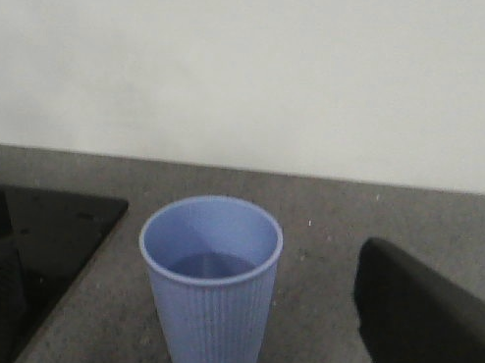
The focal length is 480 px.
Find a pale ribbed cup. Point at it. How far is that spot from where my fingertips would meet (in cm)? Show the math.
Where the fingertips would meet: pixel (196, 275), depth ≈ 11.7 cm
Pale ribbed cup: pixel (214, 316), depth ≈ 25.5 cm
Ahead = object depth − fingertip depth = 25.5 − 11.7 = 13.8 cm
Right of the fingertips ≈ 1.0 cm
Down from the fingertips ≈ 5.9 cm
Total distance = √(ahead² + right² + down²) = √(13.8² + 1.0² + 5.9²) = 15.0 cm
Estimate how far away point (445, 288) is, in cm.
8.9
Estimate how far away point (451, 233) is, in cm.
44.4
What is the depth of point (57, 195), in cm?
51.1
